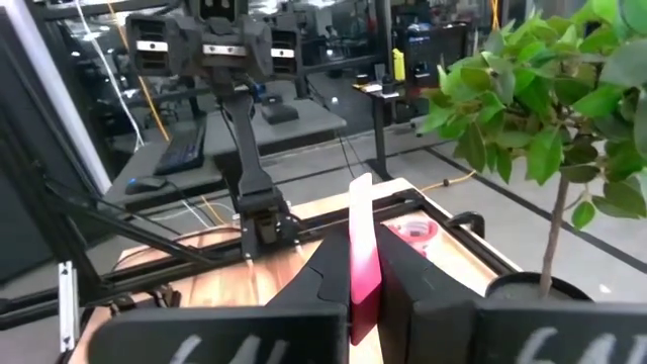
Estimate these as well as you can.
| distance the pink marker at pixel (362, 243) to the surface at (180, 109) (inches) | 148.7 |
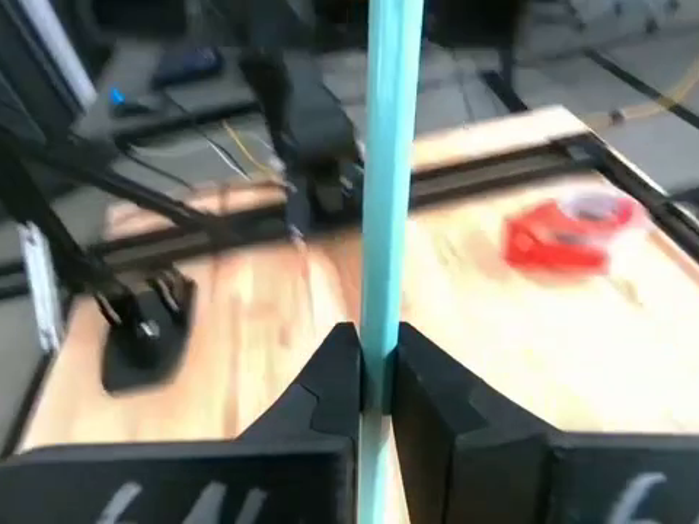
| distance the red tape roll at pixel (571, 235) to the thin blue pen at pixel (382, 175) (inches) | 18.6 |
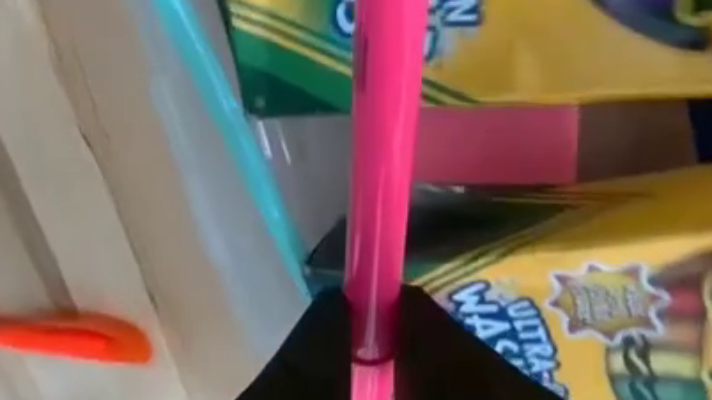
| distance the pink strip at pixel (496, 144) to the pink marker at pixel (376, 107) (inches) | 2.4 |
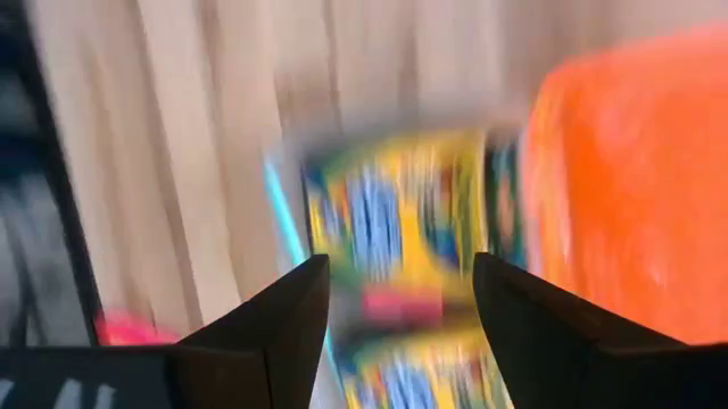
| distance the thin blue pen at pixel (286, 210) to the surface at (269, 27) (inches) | 4.4 |
